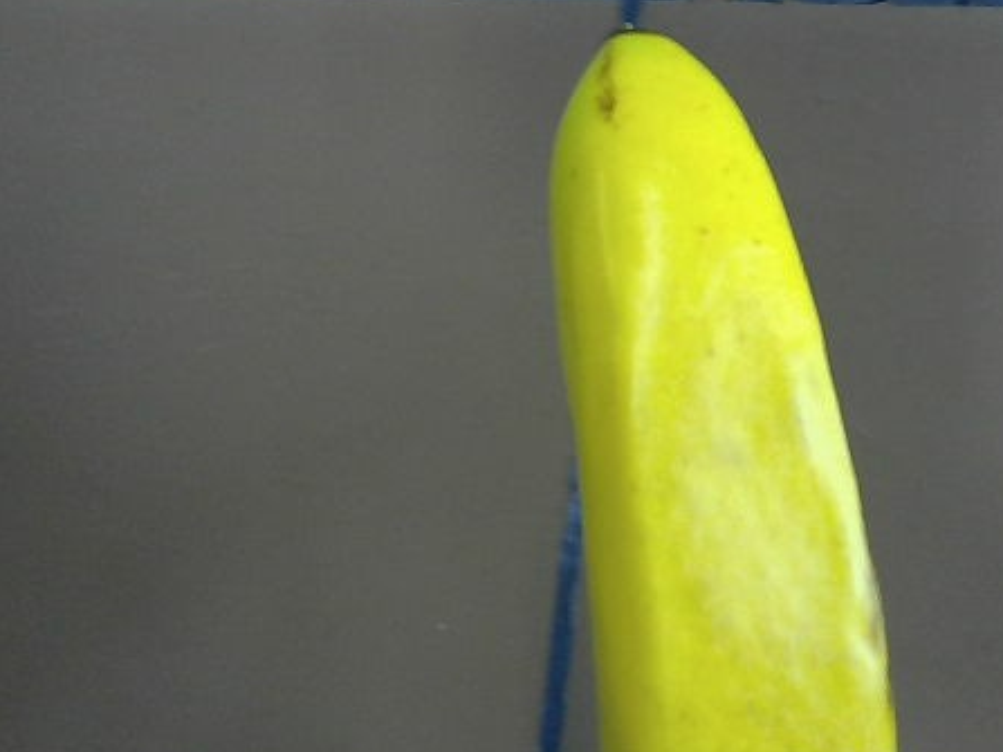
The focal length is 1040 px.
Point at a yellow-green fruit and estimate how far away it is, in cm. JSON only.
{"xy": [741, 661], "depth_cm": 12.9}
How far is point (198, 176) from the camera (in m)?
0.476
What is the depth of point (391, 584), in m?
0.442
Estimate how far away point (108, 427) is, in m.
0.488
